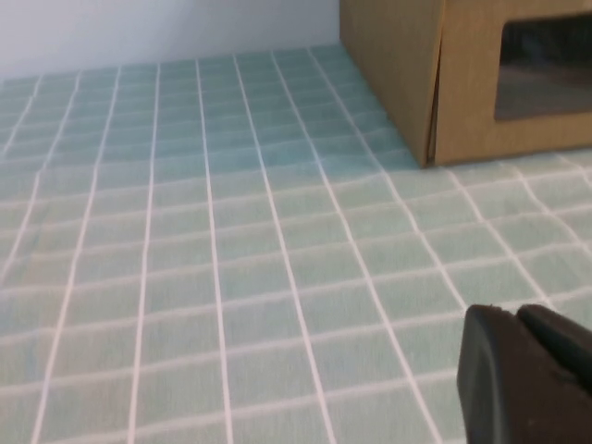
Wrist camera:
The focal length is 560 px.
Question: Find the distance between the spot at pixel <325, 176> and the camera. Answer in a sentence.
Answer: Measured from the camera, the spot at pixel <325, 176> is 18.1 in away.

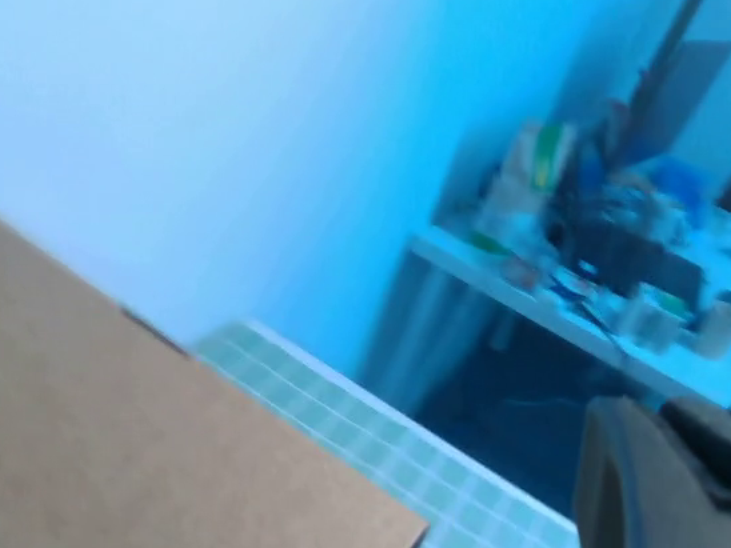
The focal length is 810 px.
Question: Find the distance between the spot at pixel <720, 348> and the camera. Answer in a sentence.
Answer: Measured from the camera, the spot at pixel <720, 348> is 55.3 in away.

